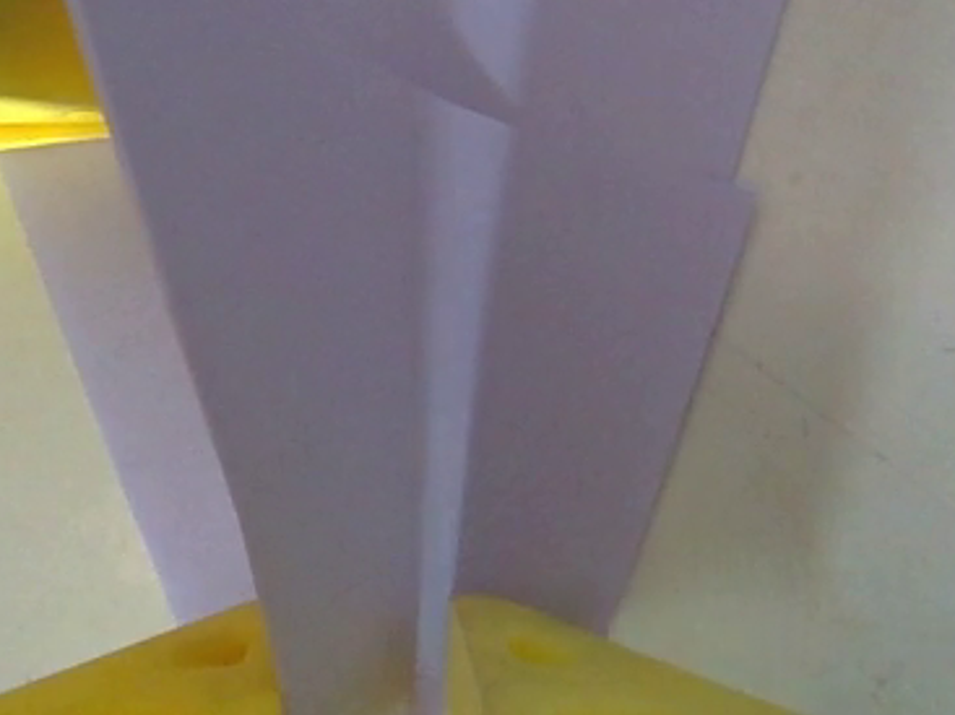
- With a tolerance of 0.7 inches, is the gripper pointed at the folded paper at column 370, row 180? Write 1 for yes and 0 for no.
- 0
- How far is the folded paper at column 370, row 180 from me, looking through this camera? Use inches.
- Approx. 4.0 inches
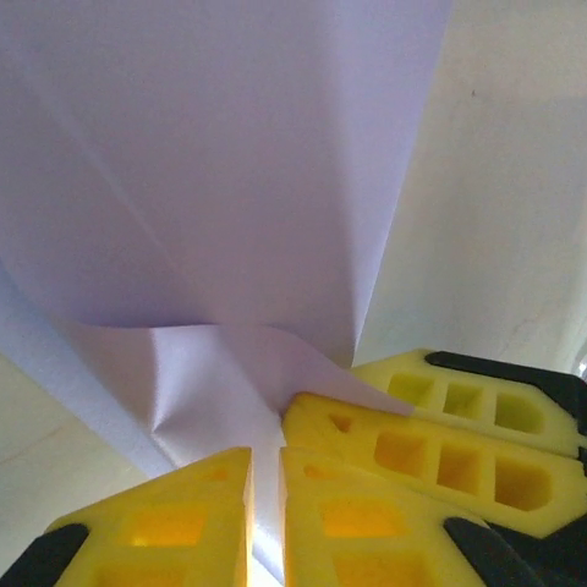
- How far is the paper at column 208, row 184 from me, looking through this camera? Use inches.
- Approx. 3.7 inches
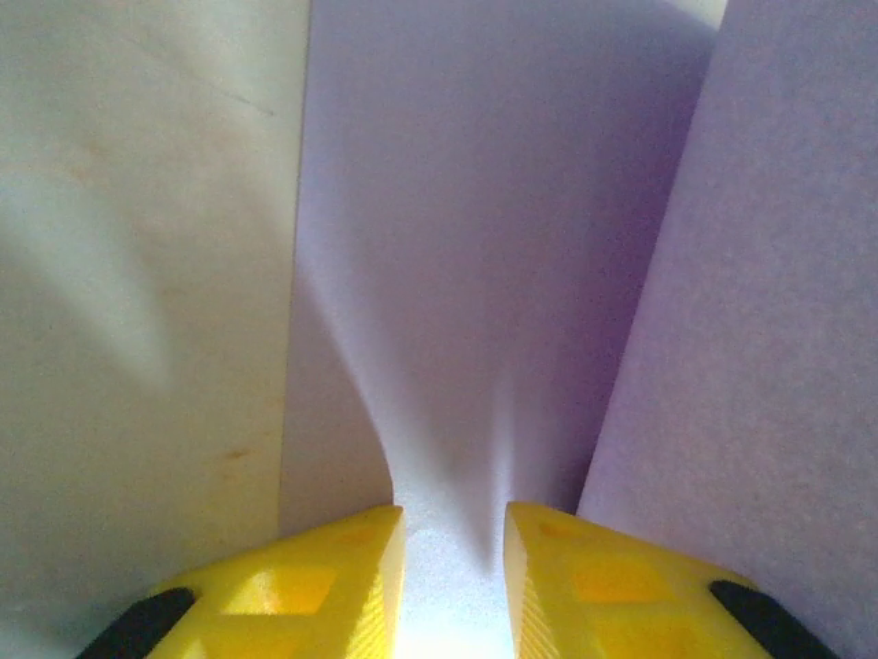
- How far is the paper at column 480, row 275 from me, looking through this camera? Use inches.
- Approx. 3.2 inches
